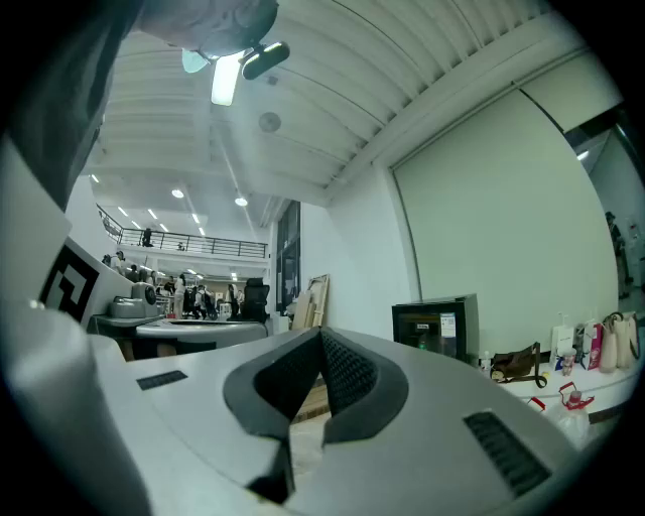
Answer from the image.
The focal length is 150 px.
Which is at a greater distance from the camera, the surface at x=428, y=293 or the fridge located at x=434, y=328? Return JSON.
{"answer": "surface at x=428, y=293"}
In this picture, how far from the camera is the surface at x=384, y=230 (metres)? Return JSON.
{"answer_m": 1.511}
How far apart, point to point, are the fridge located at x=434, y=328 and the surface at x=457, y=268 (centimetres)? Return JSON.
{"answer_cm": 74.4}
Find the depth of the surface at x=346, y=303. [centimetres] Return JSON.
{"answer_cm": 191.1}
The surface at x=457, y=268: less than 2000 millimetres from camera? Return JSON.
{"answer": true}
